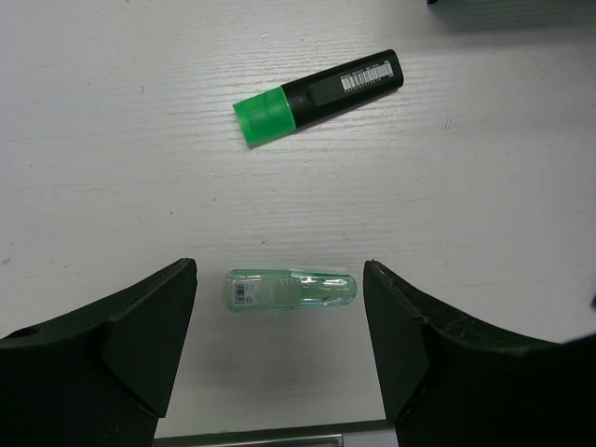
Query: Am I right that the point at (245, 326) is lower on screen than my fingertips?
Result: Yes.
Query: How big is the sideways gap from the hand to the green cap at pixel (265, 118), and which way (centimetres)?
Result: 1.0 cm left.
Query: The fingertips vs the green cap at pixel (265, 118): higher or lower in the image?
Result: Lower.
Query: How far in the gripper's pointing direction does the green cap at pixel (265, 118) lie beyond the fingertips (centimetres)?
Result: Around 10.7 cm.
